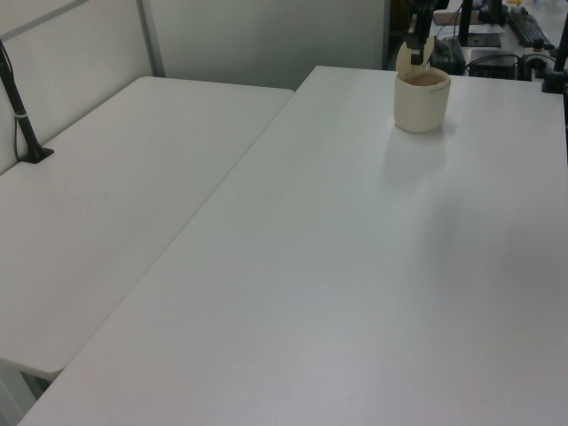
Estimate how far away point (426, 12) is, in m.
1.03
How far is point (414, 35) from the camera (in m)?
1.01
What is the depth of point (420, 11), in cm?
100.1
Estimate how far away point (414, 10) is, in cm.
100.2
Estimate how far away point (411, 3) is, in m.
1.00
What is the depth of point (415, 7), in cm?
99.8
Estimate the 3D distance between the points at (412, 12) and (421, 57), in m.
0.11
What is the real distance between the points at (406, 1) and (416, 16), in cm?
3.4
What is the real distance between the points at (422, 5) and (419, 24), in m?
0.03
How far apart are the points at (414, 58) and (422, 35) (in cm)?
5.1
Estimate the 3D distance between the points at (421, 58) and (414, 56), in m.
0.02
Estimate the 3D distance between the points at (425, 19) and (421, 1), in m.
0.04
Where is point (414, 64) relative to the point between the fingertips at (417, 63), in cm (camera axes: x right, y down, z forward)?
-0.8, 0.3, -0.3
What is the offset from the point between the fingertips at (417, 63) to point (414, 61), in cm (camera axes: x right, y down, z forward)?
-1.1, 0.0, -1.4
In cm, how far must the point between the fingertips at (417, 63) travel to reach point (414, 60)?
1.9
